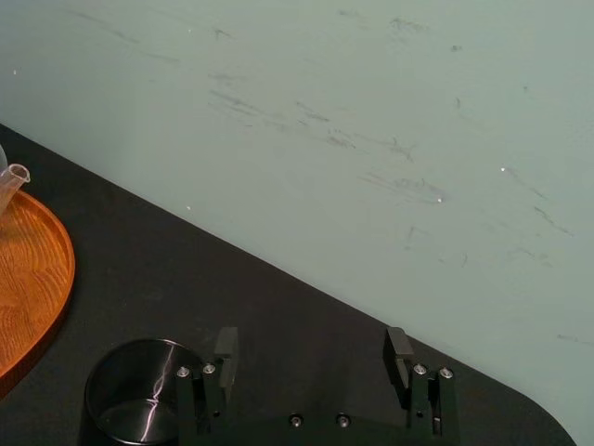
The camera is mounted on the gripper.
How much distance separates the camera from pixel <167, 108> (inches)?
I'd say 16.7 inches.
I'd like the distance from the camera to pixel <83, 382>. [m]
Around 0.240 metres.
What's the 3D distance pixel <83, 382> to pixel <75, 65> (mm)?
About 385 millimetres, straight-line.
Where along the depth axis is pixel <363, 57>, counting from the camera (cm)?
34.4 centimetres from the camera.
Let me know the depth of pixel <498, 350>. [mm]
It's roughly 398 millimetres from the lens.
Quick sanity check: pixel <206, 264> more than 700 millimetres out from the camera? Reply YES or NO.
NO
